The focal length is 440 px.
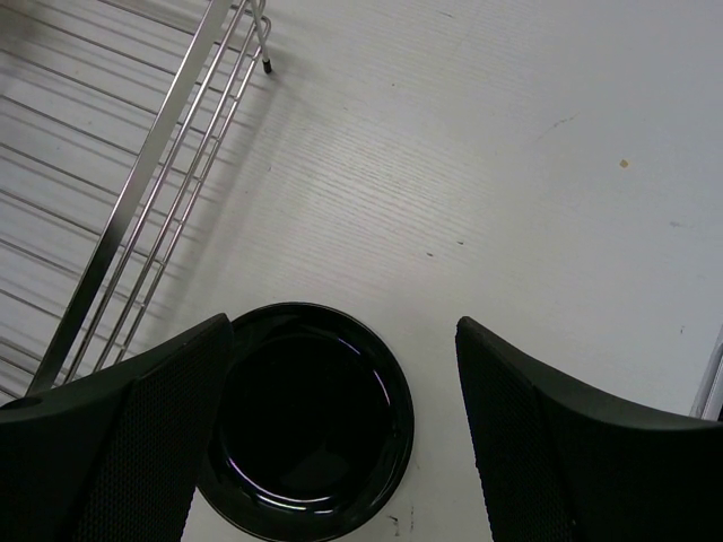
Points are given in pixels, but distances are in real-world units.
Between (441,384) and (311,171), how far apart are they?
0.561 feet

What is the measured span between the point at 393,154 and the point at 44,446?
0.278 metres

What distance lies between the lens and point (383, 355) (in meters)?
0.278

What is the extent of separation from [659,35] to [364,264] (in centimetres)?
25.6

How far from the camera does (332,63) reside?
31.7 centimetres

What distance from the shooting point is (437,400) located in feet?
0.954

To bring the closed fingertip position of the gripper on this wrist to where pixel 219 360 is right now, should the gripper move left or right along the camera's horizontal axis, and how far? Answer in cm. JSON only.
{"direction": "left", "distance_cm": 3.7}

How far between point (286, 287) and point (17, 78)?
267 mm

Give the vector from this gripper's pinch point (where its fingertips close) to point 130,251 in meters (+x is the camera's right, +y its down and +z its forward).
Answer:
(-0.118, -0.031, 0.088)

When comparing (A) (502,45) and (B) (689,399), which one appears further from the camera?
(A) (502,45)

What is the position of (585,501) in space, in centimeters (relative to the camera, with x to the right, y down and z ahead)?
(3.3, 3.3, 6.5)

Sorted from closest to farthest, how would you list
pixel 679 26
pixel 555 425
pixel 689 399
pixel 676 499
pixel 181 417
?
pixel 676 499 → pixel 555 425 → pixel 181 417 → pixel 689 399 → pixel 679 26

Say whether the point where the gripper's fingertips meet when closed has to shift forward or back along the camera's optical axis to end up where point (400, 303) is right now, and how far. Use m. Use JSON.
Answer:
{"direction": "forward", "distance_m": 0.149}

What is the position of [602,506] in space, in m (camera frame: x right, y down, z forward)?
(0.034, 0.033, 0.062)

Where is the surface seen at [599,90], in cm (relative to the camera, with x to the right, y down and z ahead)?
(16.3, -12.8, 30.0)

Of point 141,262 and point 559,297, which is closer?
point 559,297

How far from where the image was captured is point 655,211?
290mm

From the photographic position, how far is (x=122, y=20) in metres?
0.333

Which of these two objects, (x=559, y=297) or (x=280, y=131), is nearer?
(x=559, y=297)

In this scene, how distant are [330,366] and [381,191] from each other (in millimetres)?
123

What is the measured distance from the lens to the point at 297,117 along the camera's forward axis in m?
0.315

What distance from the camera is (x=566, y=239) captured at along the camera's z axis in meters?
0.293

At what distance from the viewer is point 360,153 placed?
0.309 meters

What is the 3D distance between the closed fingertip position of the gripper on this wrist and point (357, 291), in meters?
0.152

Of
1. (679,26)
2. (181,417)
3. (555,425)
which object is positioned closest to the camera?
(555,425)

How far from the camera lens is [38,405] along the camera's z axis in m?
0.073

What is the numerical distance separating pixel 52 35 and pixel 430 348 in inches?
14.54
